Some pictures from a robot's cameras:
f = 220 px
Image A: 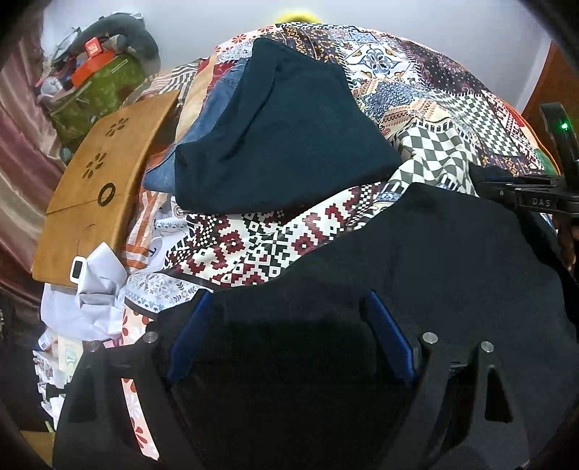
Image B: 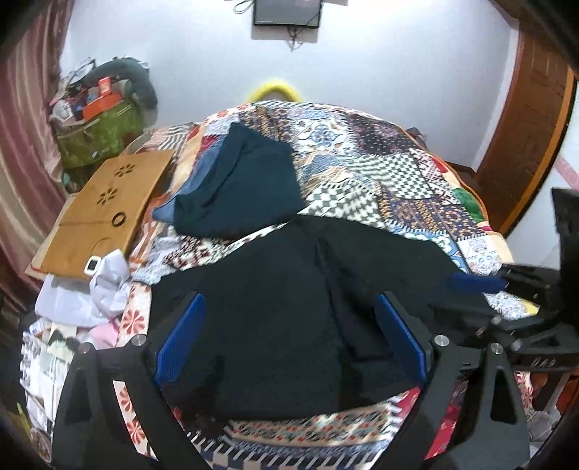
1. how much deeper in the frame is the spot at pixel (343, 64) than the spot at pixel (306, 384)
0.984 metres
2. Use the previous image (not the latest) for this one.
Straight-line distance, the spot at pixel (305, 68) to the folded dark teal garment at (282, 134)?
0.173 metres
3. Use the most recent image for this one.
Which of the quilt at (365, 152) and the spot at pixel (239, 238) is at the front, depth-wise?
the spot at pixel (239, 238)
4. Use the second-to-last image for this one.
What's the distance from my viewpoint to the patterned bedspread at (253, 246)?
0.207 metres
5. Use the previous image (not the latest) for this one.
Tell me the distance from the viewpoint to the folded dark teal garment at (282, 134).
0.255 metres
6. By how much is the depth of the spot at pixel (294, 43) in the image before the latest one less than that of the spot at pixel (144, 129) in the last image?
0.933 metres
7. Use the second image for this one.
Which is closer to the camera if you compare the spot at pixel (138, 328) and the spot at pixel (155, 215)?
the spot at pixel (138, 328)
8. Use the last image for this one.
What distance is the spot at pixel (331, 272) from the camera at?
0.252 metres
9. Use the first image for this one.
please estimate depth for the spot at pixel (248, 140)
0.245 metres
